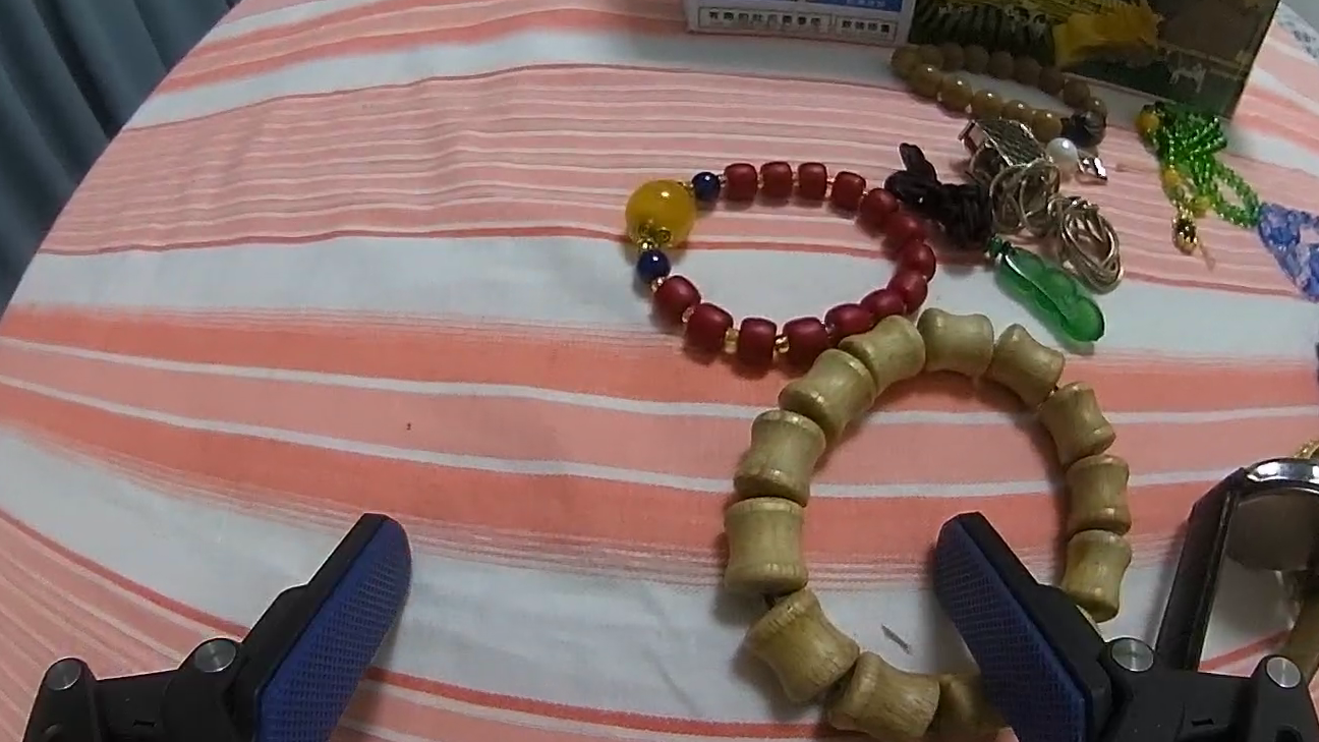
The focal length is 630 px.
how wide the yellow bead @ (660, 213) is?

Around 0.017 meters, I'd say.

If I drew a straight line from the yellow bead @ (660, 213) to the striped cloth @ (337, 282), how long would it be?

The distance is about 0.088 meters.

